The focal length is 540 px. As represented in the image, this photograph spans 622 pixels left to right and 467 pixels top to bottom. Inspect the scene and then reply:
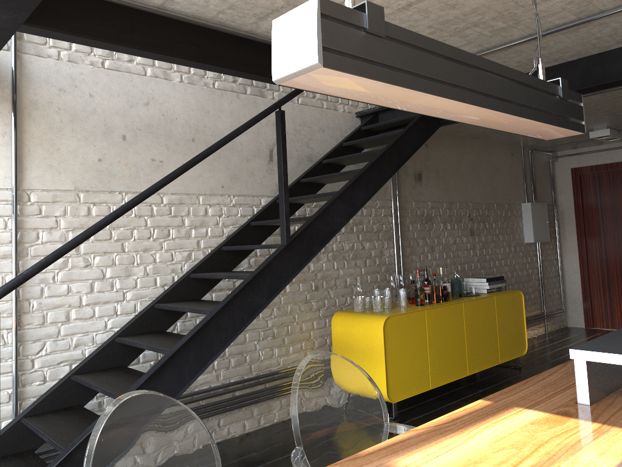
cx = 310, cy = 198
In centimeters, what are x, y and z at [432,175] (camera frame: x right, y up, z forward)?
(130, 25, 572)

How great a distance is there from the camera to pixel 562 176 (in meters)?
7.68

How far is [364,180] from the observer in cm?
361

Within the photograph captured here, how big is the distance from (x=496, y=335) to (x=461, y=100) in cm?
442

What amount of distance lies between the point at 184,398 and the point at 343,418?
2046 mm

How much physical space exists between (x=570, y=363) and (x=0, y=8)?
2.80 meters

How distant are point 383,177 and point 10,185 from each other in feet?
7.58

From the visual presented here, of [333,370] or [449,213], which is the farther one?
[449,213]

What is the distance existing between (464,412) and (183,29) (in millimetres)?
2101

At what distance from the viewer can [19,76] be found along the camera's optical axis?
3.08m

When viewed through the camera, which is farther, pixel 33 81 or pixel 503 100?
pixel 33 81

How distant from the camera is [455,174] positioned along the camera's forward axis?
6.02 metres

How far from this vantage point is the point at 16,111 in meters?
3.02

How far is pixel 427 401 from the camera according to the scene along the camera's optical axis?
4446 mm

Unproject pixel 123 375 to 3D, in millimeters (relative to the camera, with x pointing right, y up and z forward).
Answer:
(-994, -935, 2843)

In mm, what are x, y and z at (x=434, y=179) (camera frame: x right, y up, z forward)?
(1318, 201, 5730)

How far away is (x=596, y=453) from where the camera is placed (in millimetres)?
1462

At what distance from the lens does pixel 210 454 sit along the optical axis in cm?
153

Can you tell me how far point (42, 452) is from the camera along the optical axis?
2946mm

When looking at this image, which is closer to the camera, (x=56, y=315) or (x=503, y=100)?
(x=503, y=100)

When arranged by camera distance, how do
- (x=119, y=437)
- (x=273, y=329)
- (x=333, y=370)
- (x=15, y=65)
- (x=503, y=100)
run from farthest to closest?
(x=273, y=329) > (x=15, y=65) > (x=333, y=370) > (x=119, y=437) > (x=503, y=100)

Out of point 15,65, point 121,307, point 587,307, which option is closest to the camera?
point 15,65

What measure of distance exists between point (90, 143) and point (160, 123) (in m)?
0.50
